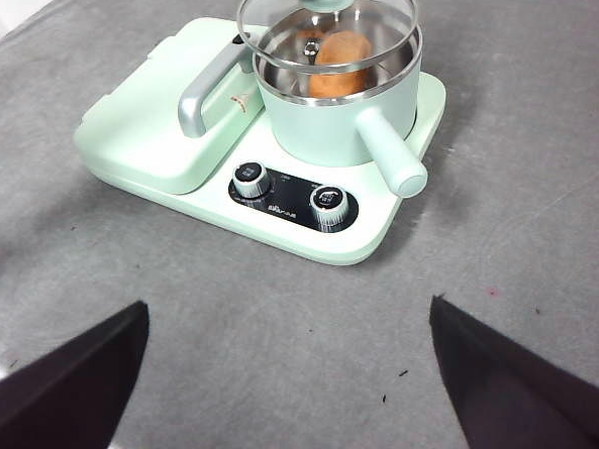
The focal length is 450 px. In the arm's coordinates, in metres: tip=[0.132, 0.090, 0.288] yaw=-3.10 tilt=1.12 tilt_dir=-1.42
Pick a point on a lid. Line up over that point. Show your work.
Lid: at (295, 44)
Where the gripper would land: below the image
Offset right in the image ≈ -0.017 m
Offset up in the image ≈ 0.329 m
Image right, in the arm's axes = (cos(yaw), sin(yaw)) = (cos(-3.10), sin(-3.10)) = (-0.999, -0.042)
Image up, in the arm's axes = (-sin(yaw), cos(yaw)) = (0.042, -0.999)
Move = offset right × image right + offset up × image up = -0.017 × (-0.999, -0.042) + 0.329 × (0.042, -0.999) = (0.031, -0.328) m
New position = tip + move = (0.132, 0.090) + (0.031, -0.328) = (0.163, -0.238) m
Distance to move = √(0.031² + (-0.328)²) = 0.329 m
Lined up before the move (within 0.02 m)? 0.329 ≥ 0.02, so no
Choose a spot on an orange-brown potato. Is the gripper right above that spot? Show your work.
Orange-brown potato: at (346, 45)
Where the gripper would land: below the image
Offset right in the image ≈ 0.028 m
Offset up in the image ≈ 0.322 m
Image right, in the arm's axes = (cos(yaw), sin(yaw)) = (cos(-3.10), sin(-3.10)) = (-0.999, -0.042)
Image up, in the arm's axes = (-sin(yaw), cos(yaw)) = (0.042, -0.999)
Move = offset right × image right + offset up × image up = 0.028 × (-0.999, -0.042) + 0.322 × (0.042, -0.999) = (-0.014, -0.323) m
New position = tip + move = (0.132, 0.090) + (-0.014, -0.323) = (0.118, -0.233) m
Distance to move = √((-0.014)² + (-0.323)²) = 0.323 m
Lined up (within 0.02 m)? 0.323 ≥ 0.02, so no
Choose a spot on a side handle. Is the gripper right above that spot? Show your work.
Side handle: at (405, 174)
Where the gripper would land: below the image
Offset right in the image ≈ 0.057 m
Offset up in the image ≈ 0.188 m
Image right, in the arm's axes = (cos(yaw), sin(yaw)) = (cos(-3.10), sin(-3.10)) = (-0.999, -0.042)
Image up, in the arm's axes = (-sin(yaw), cos(yaw)) = (0.042, -0.999)
Move = offset right × image right + offset up × image up = 0.057 × (-0.999, -0.042) + 0.188 × (0.042, -0.999) = (-0.049, -0.190) m
New position = tip + move = (0.132, 0.090) + (-0.049, -0.190) = (0.083, -0.100) m
Distance to move = √((-0.049)² + (-0.190)²) = 0.196 m
Lined up (within 0.02 m)? 0.196 ≥ 0.02, so no
